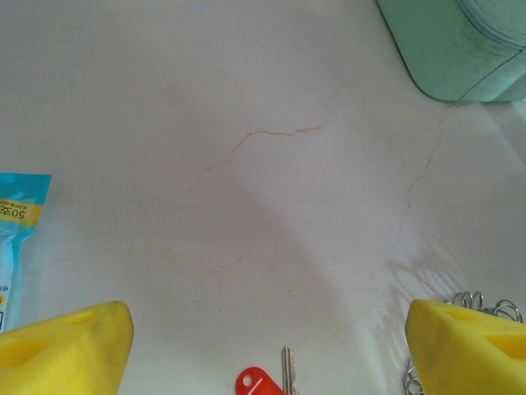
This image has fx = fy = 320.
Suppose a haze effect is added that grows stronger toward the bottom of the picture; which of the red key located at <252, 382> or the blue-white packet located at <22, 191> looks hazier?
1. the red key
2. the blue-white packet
1. the red key

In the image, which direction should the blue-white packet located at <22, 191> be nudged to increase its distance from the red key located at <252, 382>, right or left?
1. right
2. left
2. left

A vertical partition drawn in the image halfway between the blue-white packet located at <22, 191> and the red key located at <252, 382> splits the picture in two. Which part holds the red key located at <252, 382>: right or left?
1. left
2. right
2. right

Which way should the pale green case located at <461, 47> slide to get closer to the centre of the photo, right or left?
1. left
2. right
1. left

